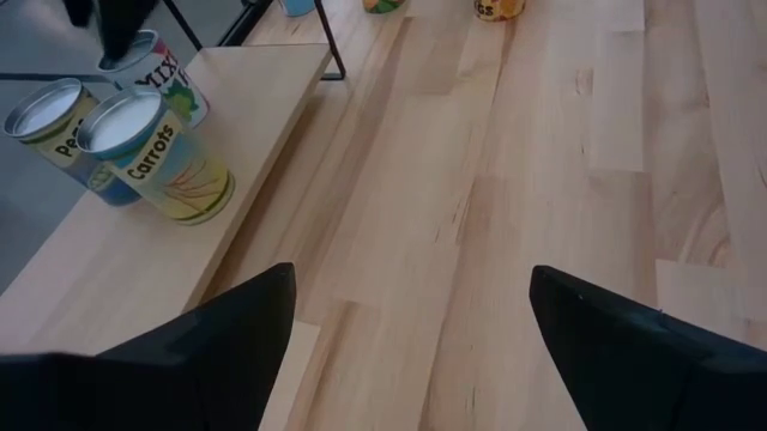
In the real world, how wide is the silvery-ended can located at <134, 133>?
2.4 inches
